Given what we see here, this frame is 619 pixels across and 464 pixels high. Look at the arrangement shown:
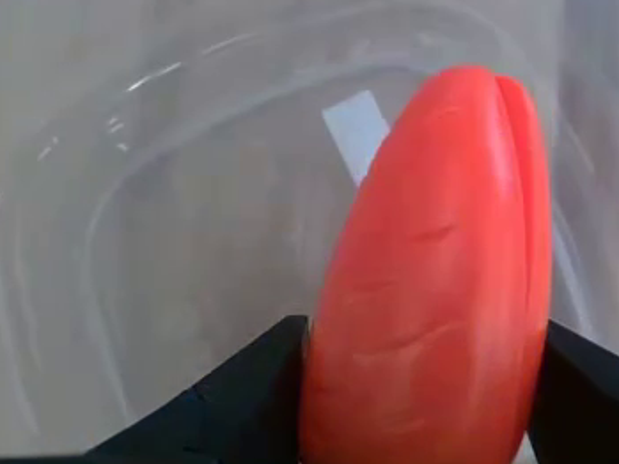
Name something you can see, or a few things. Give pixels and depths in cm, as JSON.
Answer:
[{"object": "orange carrot", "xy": [433, 291], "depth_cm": 8.0}]

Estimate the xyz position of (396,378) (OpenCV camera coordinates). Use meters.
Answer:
(0.012, 0.020, 0.079)

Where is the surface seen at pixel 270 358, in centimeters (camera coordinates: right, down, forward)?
(-0.6, 1.9, 8.5)

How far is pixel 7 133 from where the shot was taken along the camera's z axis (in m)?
0.144

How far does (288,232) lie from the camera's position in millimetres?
131

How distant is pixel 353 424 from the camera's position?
0.081 m

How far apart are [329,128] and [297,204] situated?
19 mm

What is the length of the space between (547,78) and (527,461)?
3.30 inches

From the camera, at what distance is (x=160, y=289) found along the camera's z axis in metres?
0.134

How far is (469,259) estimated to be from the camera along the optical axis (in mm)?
79

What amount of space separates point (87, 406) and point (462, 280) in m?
0.097

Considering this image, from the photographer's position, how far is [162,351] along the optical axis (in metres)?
0.133

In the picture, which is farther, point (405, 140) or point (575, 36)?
point (575, 36)

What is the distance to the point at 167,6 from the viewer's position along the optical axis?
0.139 meters

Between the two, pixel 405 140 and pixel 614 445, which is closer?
pixel 614 445

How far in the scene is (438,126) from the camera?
0.289 feet

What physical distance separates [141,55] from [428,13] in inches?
2.66

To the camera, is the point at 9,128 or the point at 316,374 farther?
the point at 9,128
